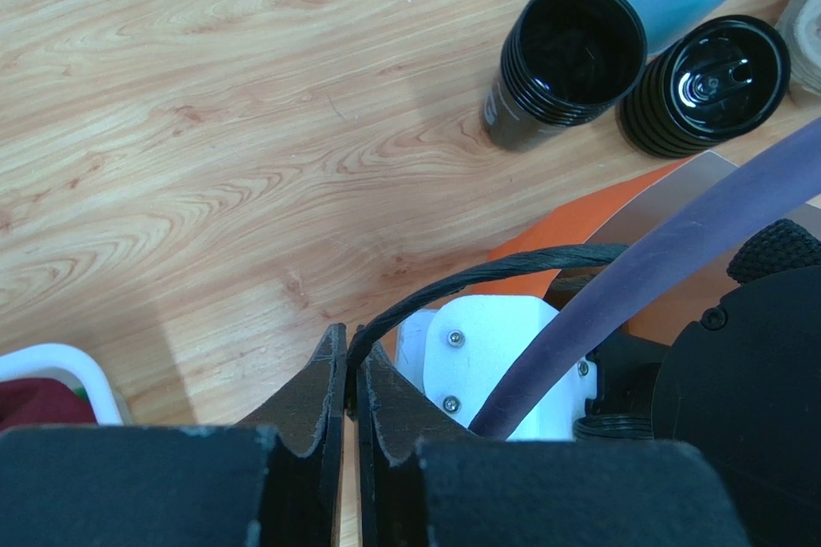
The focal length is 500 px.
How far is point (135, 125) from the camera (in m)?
0.426
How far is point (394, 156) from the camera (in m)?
0.435
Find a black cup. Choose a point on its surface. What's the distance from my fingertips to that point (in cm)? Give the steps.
Where the fingertips would meet: at (351, 341), depth ≈ 14.9 cm
Black cup: at (572, 59), depth ≈ 38.0 cm
Ahead = object depth - fingertip depth = 38.0 - 14.9 = 23.1 cm
Right of the fingertips ≈ 17.0 cm
Down from the fingertips ≈ -18.9 cm
Distance = √(ahead² + right² + down²) = √(23.1² + 17.0² + (-18.9)²) = 34.3 cm
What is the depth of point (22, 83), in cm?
42.5
